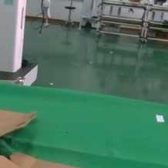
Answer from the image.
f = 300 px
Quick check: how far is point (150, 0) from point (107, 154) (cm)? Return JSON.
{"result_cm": 611.7}

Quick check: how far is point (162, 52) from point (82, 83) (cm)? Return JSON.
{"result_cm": 245.6}

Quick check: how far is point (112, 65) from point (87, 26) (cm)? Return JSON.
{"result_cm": 251.4}

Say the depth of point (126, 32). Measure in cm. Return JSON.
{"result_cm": 639.0}

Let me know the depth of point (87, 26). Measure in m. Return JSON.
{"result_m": 6.627}

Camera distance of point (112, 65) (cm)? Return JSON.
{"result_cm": 434.0}

